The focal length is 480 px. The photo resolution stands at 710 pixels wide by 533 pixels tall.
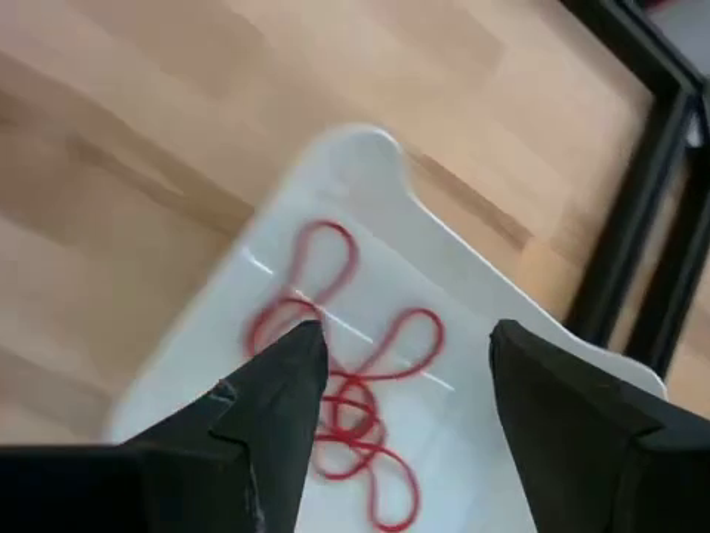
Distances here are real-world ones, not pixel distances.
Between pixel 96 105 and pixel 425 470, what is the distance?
23.2cm

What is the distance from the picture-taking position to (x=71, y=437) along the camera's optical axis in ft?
0.66

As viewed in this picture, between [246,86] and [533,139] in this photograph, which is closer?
[246,86]

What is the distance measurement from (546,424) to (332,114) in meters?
0.20

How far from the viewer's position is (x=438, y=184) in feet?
0.86

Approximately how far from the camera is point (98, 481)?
0.03 meters

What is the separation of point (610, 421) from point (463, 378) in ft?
0.66

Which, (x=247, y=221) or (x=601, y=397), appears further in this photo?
(x=247, y=221)

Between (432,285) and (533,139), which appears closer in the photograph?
(432,285)

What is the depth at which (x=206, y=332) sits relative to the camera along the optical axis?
0.708 feet

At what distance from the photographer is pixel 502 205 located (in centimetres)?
27.6

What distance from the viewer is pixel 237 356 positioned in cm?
22.0

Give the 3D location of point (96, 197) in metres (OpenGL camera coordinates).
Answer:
(-0.109, 0.029, -0.206)

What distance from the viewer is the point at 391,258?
9.71 inches

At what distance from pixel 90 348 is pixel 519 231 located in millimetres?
228

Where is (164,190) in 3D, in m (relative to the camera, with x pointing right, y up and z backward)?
(-0.084, 0.034, -0.215)

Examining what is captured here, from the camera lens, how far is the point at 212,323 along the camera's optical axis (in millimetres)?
217
